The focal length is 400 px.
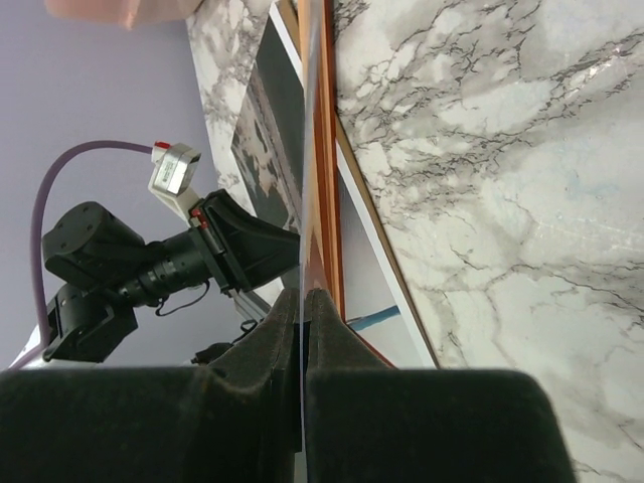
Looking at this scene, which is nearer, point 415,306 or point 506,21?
point 506,21

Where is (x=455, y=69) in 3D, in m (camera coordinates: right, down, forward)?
(0.081, -0.108, 0.243)

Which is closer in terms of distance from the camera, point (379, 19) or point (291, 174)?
point (379, 19)

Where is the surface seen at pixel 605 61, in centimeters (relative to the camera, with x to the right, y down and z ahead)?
(12.5, -8.1, 17.4)

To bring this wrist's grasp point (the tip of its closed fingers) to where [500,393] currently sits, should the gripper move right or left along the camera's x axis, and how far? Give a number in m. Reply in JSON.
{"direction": "right", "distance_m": 0.020}

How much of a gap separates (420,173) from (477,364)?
14.8 cm

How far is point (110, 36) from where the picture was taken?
0.72 meters

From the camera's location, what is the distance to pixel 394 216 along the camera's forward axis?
1.092 ft

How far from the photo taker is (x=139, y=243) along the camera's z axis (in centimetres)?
38.5

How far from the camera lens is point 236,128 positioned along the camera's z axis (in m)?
0.60

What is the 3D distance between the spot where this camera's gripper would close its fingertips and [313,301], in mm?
27

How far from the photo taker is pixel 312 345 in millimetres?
89

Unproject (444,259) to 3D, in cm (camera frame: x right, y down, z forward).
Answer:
(8.9, 1.2, 29.5)

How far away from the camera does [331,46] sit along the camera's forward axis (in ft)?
1.13

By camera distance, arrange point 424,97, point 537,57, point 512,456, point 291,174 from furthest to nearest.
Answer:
point 291,174
point 424,97
point 537,57
point 512,456

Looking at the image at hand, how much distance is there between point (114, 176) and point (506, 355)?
0.76 metres

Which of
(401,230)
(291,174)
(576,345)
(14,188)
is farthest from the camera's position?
(14,188)

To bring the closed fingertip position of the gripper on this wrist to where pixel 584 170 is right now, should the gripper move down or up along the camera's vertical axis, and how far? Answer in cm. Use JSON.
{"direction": "up", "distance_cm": 5.6}

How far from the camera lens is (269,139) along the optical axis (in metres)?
0.51

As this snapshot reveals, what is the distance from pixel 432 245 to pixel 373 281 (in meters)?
0.09

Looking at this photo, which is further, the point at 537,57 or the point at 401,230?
the point at 401,230

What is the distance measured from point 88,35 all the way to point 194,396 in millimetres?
877

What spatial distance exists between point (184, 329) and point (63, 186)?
0.38 m

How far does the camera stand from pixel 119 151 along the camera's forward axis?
0.76m

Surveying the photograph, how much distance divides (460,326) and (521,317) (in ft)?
0.19

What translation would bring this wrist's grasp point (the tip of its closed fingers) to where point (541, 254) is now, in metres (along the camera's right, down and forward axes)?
(0.130, -0.014, 0.075)

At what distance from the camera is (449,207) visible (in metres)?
0.28
